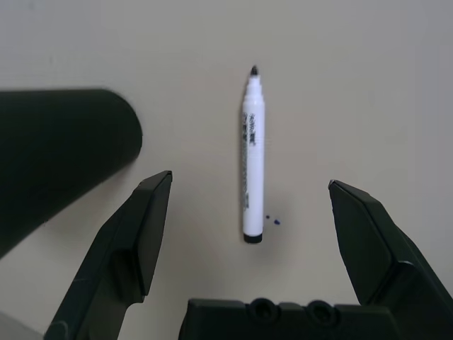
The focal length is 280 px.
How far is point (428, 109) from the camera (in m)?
0.154
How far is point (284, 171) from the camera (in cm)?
18.7
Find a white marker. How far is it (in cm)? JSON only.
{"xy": [253, 102], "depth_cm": 16.8}
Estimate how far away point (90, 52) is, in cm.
19.5
